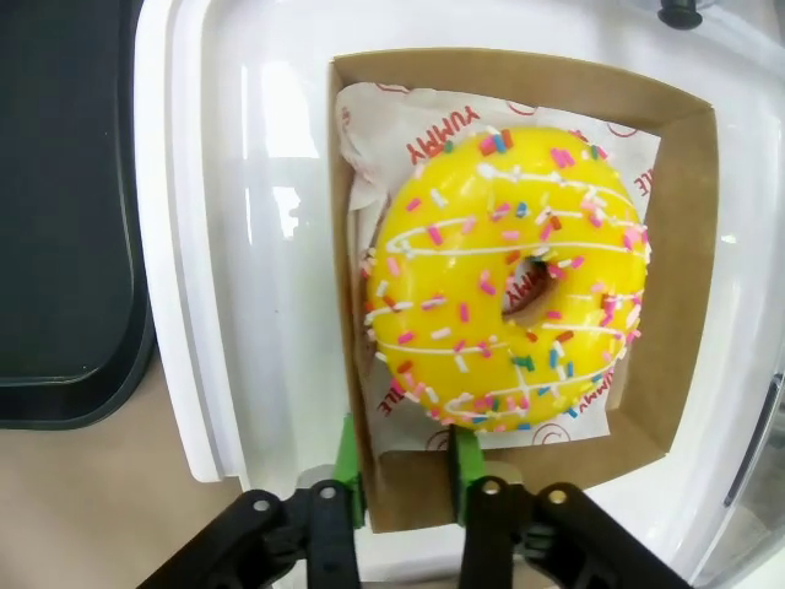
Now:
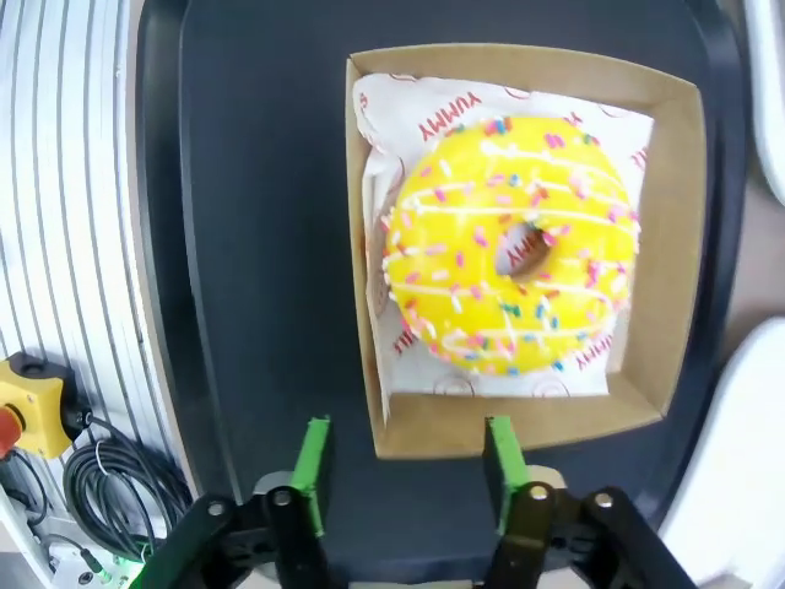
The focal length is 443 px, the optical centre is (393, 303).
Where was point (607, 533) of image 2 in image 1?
on the gripper
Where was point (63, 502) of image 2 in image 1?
out of view
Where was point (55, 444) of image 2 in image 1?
out of view
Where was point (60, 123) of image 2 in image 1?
out of view
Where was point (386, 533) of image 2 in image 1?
out of view
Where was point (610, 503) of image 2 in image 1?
on the gripper
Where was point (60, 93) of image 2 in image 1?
out of view
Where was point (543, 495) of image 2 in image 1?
on the gripper
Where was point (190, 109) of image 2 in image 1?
out of view
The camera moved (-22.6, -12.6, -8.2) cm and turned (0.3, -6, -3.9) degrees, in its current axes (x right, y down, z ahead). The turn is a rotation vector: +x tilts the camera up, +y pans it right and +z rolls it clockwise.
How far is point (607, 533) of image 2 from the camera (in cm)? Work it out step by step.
Match in image 1: it moves with the camera, so can't triangulate
Estimated depth ~ 8.5 cm
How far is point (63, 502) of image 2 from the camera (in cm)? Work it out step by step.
Match in image 1: out of view, so can't triangulate
Estimated depth ~ 36.8 cm
